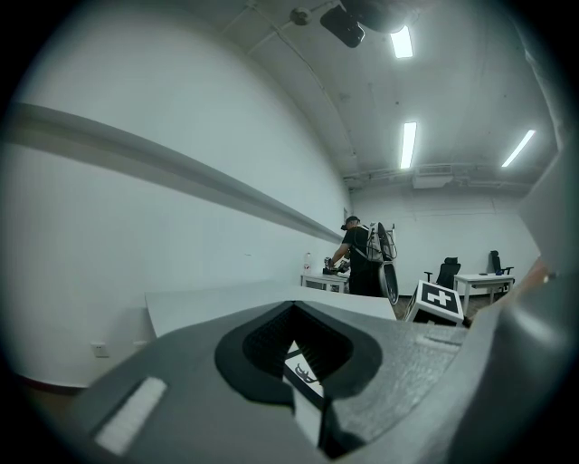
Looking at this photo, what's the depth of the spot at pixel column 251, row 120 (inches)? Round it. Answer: 36 inches
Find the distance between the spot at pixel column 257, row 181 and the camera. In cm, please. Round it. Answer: 98 centimeters
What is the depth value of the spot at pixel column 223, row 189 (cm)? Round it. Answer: 88 centimeters
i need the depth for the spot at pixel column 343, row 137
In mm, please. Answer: 1985 millimeters
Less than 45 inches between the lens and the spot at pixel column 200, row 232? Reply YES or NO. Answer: YES
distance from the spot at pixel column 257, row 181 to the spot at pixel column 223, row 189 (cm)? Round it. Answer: 26 centimeters
